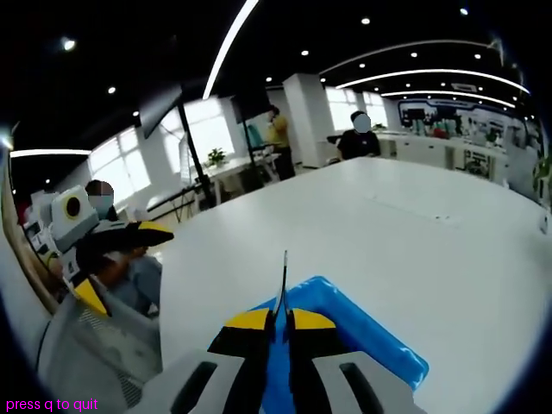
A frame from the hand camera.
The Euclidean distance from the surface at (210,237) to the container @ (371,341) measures 456 millimeters.
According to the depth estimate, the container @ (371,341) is 131 millimeters from the camera.
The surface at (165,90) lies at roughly 531 millimeters from the camera.
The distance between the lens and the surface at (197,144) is 3498 millimeters.
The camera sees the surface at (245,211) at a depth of 605 millimeters.
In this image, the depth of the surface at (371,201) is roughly 465 millimeters.
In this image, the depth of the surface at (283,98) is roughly 3901 millimeters.
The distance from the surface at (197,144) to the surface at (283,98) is 2411 millimeters.
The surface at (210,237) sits 485 millimeters from the camera.
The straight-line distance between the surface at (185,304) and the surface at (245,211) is 385 millimeters.
